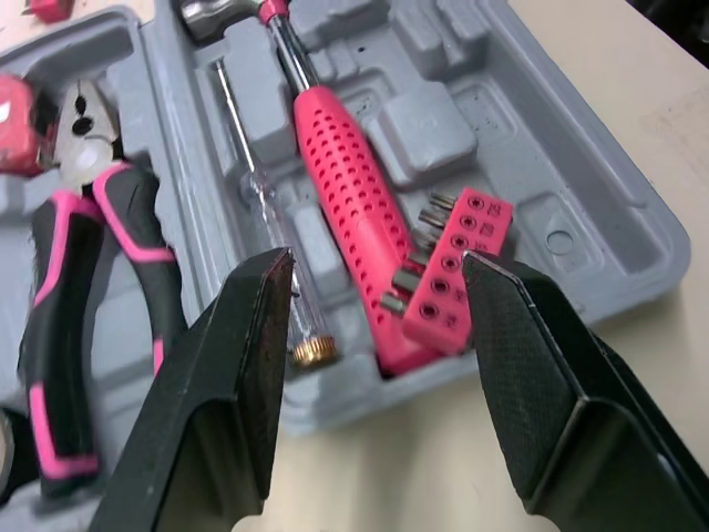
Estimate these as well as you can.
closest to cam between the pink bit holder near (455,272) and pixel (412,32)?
pink bit holder near (455,272)
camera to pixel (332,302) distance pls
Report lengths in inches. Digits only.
5.2
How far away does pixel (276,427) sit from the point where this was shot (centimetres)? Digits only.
9.3
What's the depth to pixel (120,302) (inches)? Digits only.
5.8
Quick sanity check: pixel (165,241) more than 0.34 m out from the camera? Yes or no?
No.
